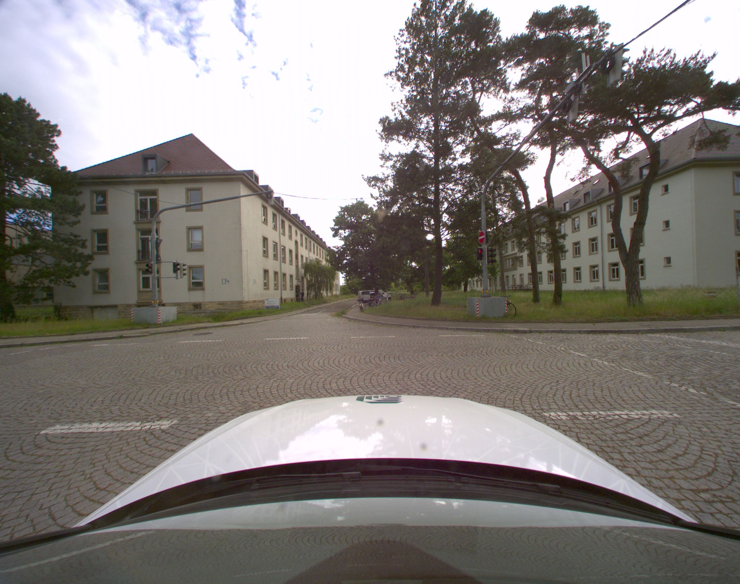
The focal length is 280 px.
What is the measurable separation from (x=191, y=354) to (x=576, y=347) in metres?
9.73

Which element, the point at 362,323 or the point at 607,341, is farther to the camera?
the point at 362,323

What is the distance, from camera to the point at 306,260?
48.0m

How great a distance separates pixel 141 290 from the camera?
24653 millimetres

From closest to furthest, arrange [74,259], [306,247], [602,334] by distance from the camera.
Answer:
[602,334] → [74,259] → [306,247]

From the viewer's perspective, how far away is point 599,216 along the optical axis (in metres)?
34.6

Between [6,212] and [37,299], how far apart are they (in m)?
5.81

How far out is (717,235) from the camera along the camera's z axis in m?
24.3

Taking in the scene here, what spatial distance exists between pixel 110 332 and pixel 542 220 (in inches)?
872

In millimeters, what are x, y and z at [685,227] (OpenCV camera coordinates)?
(28137, -5649, 25149)

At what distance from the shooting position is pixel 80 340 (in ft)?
38.1

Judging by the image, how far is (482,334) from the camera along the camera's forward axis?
30.6ft

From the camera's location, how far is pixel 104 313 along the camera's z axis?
2485cm

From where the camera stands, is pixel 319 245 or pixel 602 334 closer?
pixel 602 334

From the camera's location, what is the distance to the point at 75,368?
6.16 m

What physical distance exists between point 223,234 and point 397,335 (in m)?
21.5

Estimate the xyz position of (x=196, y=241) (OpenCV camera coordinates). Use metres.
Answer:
(-15.89, -4.29, 24.64)

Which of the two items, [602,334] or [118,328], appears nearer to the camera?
[602,334]

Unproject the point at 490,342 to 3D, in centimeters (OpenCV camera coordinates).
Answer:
(324, 144, 780)

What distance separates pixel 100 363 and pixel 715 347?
47.5 ft

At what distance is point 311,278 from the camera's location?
151 ft

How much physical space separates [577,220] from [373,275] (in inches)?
1187

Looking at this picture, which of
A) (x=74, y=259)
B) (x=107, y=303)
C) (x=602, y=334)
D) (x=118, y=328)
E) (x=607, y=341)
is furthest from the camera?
(x=107, y=303)
